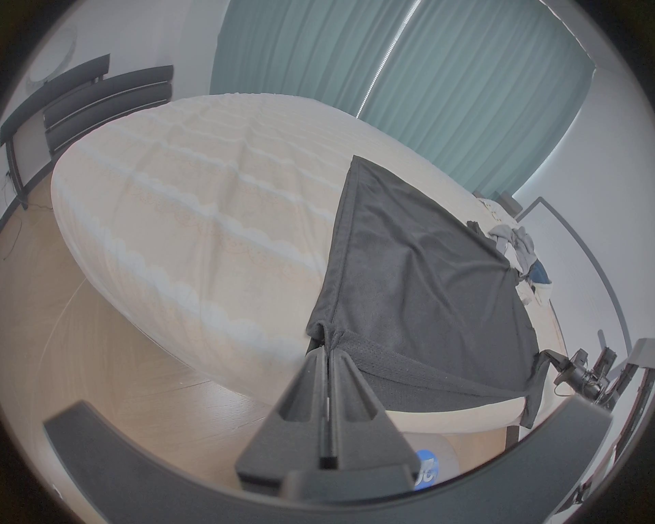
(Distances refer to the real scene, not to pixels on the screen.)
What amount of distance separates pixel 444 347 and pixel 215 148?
1.259 ft

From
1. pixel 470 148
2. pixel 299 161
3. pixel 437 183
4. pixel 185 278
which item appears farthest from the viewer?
pixel 470 148

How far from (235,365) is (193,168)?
0.218 m

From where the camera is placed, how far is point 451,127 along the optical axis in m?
1.064

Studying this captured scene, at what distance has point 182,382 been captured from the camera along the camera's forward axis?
0.329 metres

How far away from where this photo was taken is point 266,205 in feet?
0.585

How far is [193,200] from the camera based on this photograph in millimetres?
143

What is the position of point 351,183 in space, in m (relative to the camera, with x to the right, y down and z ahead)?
(0.040, -0.127, 0.268)

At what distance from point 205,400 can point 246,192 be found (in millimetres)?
516

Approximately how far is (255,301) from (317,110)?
0.899 meters

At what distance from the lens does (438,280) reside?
20.0cm

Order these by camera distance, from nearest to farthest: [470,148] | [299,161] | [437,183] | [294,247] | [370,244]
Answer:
[294,247] → [370,244] → [299,161] → [437,183] → [470,148]

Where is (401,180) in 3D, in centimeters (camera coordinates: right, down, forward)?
(16.2, -17.7, 34.3)

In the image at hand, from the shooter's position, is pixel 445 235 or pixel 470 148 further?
pixel 470 148

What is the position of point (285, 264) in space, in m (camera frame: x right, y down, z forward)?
(-0.035, 0.002, 0.148)

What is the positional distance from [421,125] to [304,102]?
1.064 meters

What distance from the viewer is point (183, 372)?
0.345 metres

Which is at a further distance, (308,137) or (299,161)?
(308,137)

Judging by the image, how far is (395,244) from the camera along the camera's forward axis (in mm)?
209

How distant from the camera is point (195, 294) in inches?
4.25

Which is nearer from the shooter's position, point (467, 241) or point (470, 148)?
point (467, 241)

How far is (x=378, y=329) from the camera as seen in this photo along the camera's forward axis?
0.133m

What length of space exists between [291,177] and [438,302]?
0.797 feet
